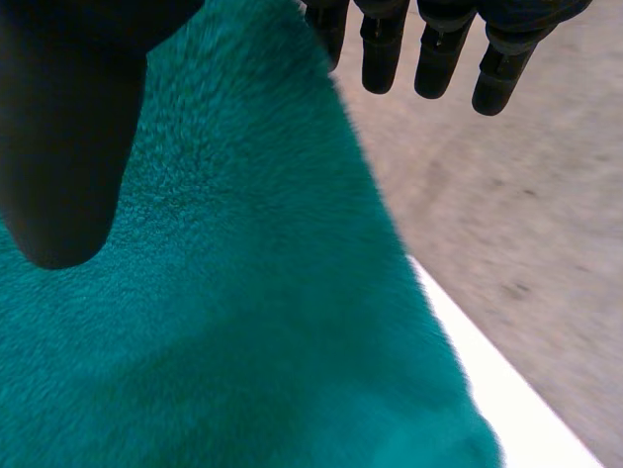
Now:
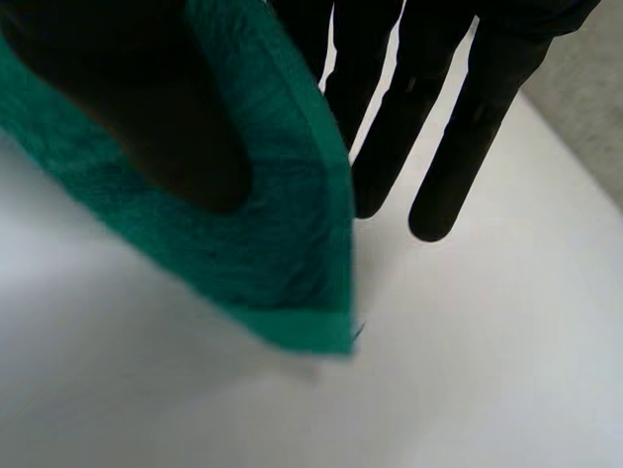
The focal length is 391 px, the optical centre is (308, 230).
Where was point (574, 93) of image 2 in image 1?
[467, 269]
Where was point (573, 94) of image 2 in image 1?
[466, 270]
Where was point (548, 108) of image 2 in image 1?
[448, 282]
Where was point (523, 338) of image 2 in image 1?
out of view
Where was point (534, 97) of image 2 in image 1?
[434, 271]
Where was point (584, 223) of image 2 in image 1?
[494, 415]
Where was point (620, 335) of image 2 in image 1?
out of view
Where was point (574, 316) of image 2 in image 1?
out of view
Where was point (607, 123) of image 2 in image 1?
[500, 298]
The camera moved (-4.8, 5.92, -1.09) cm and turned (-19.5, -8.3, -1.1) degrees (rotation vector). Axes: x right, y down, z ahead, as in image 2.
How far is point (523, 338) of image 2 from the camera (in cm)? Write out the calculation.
Same point in image 1: out of view, so can't triangulate
Depth ≈ 23.0 cm
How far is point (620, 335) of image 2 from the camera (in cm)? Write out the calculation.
Same point in image 1: out of view, so can't triangulate
Depth ≈ 28.8 cm
